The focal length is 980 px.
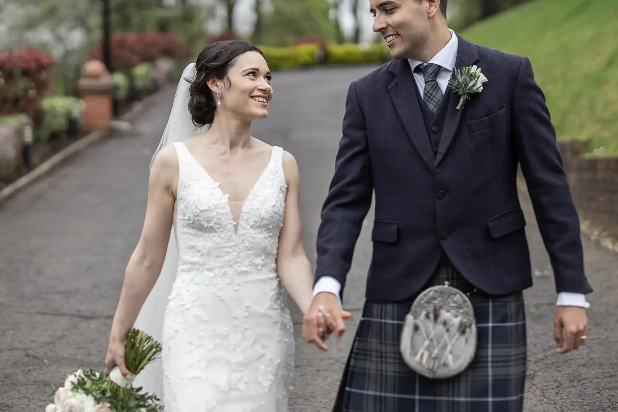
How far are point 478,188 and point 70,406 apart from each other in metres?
1.75

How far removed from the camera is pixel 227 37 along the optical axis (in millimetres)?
37410

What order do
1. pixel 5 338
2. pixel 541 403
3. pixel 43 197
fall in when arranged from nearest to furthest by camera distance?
1. pixel 541 403
2. pixel 5 338
3. pixel 43 197

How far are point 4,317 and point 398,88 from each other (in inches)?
224

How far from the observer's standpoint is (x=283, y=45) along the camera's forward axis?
50855 mm

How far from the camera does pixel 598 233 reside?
1044 cm

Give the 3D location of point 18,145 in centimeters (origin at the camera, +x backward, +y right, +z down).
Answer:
(-1555, -460, -96)

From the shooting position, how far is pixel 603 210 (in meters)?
10.5

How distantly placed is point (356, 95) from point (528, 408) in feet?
9.89

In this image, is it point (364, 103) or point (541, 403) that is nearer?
point (364, 103)

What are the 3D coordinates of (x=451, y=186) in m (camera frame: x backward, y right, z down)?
(-3.38, 0.49, -0.07)

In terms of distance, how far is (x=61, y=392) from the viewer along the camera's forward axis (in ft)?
12.6

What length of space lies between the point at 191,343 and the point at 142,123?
61.8 feet

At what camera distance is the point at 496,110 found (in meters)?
3.45

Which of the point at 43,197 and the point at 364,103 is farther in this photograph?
the point at 43,197

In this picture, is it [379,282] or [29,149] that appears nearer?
[379,282]

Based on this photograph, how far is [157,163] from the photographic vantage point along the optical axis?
427 cm

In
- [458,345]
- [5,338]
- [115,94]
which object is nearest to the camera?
[458,345]

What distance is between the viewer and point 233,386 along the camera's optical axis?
156 inches

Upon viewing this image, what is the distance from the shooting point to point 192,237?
4.18 m

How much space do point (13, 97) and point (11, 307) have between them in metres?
8.90

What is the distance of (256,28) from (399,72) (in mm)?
46094

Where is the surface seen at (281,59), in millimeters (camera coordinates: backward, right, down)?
(-40742, -1153, -6067)
